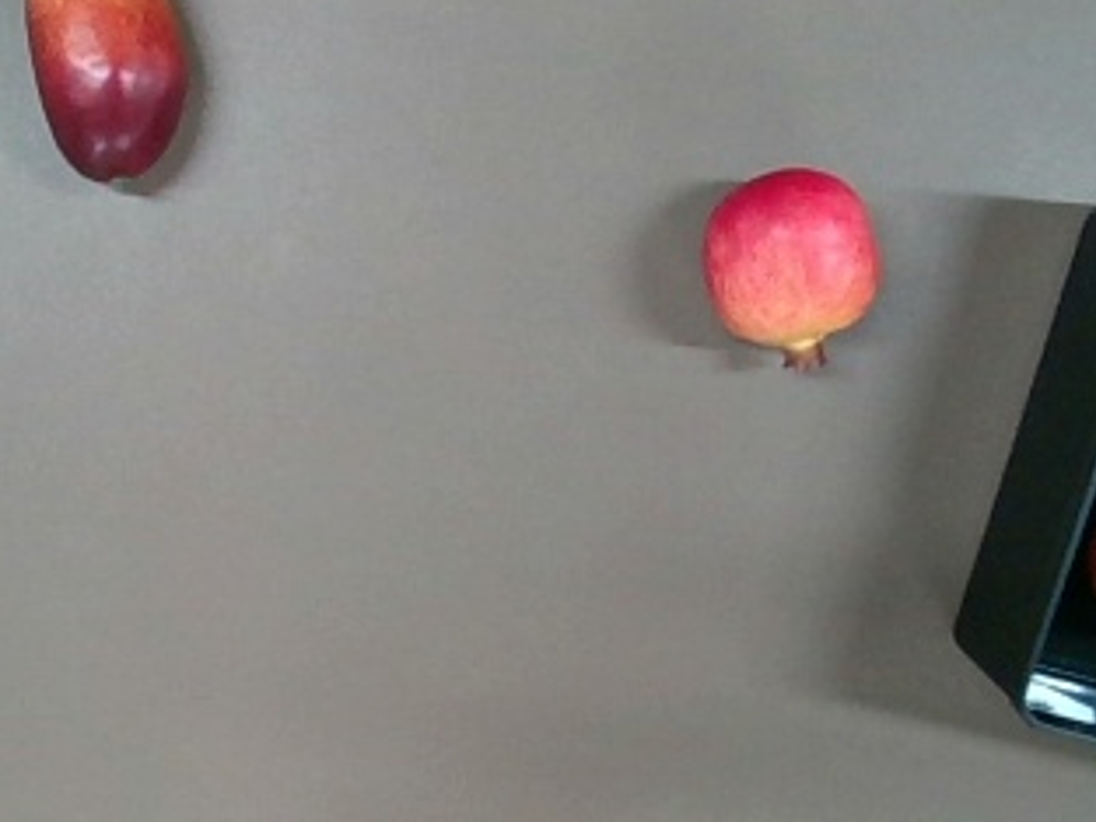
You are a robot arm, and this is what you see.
What depth does the camera see the pinkish-red crowned fruit at x=789, y=250 at? No need to be exact. Say it as you would aloud.

fifty-seven centimetres

I'm curious how wide the pinkish-red crowned fruit at x=789, y=250 is. No need to be exact. Say it as you would aloud.

eight centimetres

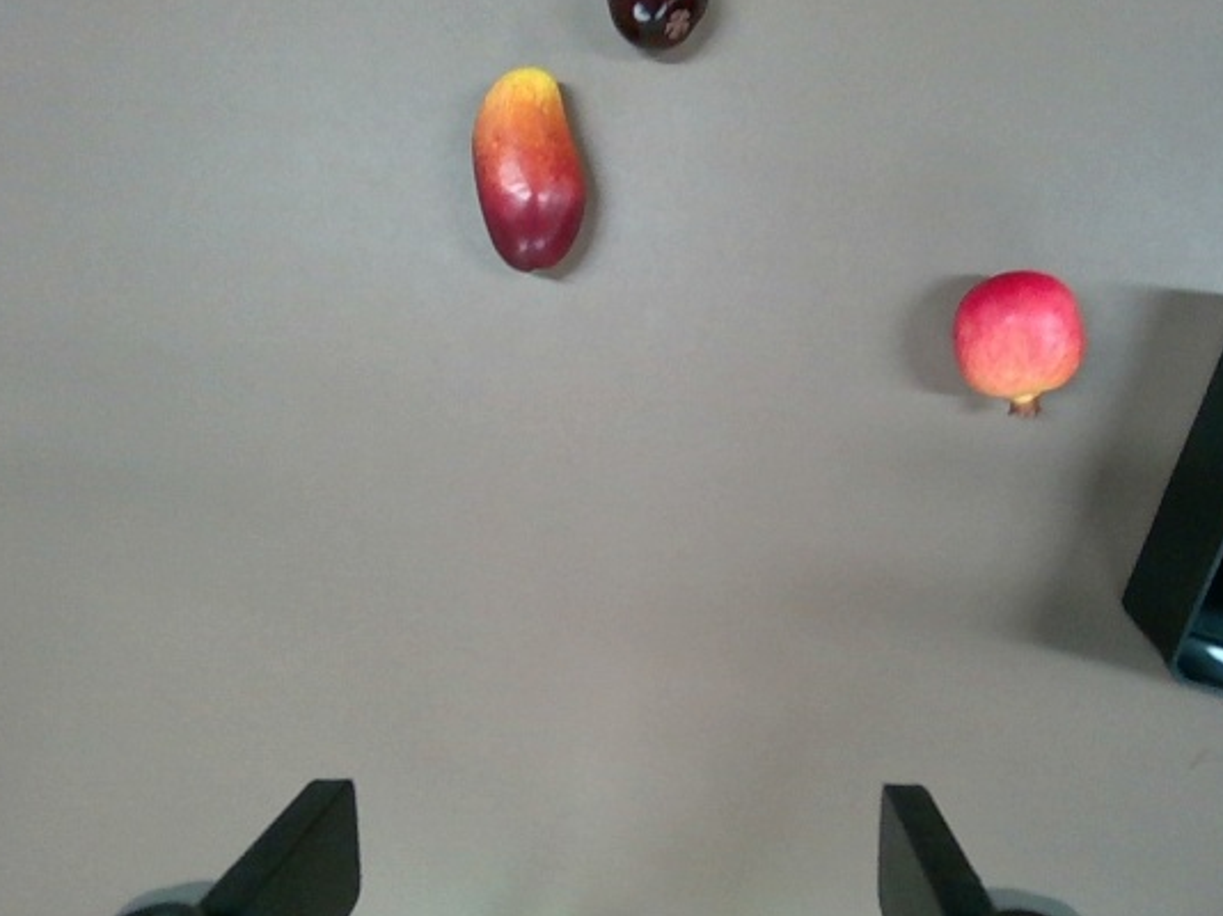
What depth does the camera see the pinkish-red crowned fruit at x=1020, y=326 at? No need to be exact. Say it as you would aloud.

fifty-one centimetres

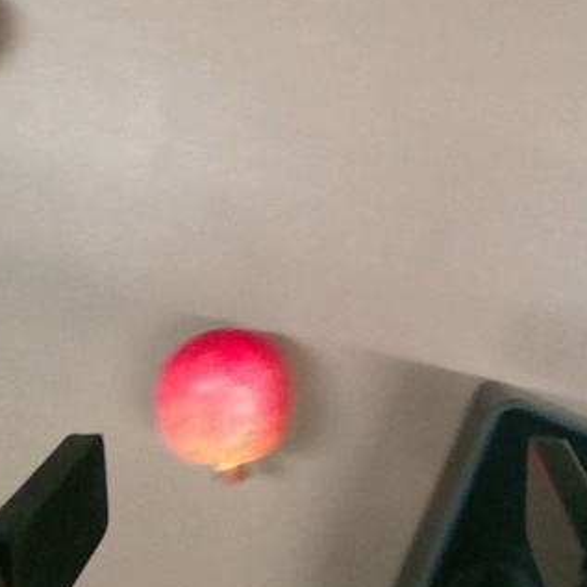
What depth does the camera see the pinkish-red crowned fruit at x=226, y=386 at? No need to be exact. Say it as you would aloud.

thirty-eight centimetres

